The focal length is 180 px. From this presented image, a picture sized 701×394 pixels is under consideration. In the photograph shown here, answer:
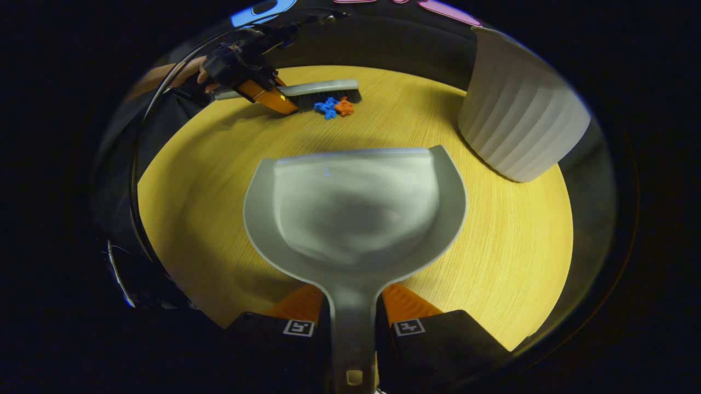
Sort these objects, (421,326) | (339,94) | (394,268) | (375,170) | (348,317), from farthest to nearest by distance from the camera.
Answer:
(339,94) → (375,170) → (394,268) → (348,317) → (421,326)

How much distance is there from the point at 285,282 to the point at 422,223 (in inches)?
5.49

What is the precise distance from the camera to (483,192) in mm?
170

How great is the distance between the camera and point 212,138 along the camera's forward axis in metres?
0.25

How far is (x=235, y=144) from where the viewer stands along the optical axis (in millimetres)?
230

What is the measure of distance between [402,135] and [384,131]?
0.03 metres

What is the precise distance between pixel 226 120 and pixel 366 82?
0.33m

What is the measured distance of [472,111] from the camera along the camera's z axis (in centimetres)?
16.3

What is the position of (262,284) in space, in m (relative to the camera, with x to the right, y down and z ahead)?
(-0.087, 0.093, 0.137)

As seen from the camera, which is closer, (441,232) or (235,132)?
(441,232)

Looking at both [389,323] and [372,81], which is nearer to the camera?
[389,323]

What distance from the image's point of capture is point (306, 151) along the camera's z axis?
20.7cm

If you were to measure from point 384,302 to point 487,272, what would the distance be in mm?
129

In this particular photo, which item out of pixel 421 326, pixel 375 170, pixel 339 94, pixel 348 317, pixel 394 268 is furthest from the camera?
pixel 339 94

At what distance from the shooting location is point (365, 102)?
0.842ft

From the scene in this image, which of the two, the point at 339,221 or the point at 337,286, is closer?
the point at 337,286

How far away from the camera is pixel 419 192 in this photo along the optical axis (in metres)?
0.15

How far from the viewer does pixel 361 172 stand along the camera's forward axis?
16.7cm

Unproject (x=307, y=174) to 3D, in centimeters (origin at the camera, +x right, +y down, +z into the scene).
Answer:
(-4.5, -3.1, 17.3)

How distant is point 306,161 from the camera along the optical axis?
175 millimetres

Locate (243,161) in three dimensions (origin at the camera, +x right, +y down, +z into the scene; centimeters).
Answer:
(-15.4, -6.5, 21.0)

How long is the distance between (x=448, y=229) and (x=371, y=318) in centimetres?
8.9

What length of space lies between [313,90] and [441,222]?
0.871ft
